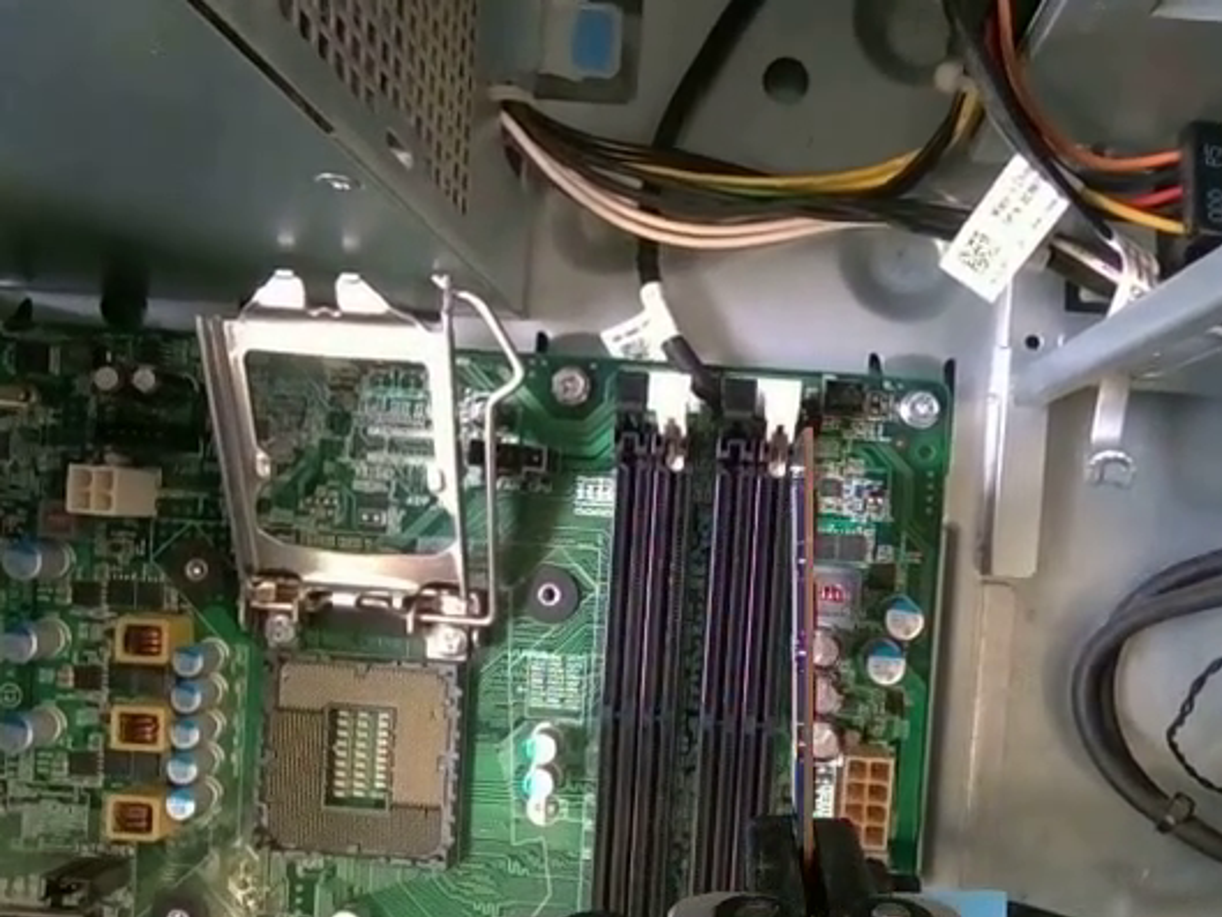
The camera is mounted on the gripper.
- Which direction, right or left, would you tug the open processor socket to get it farther from the middle of the image?
= left
- If the open processor socket were shoved to the left across the picture, would it head toward the edge or the middle?
= the edge
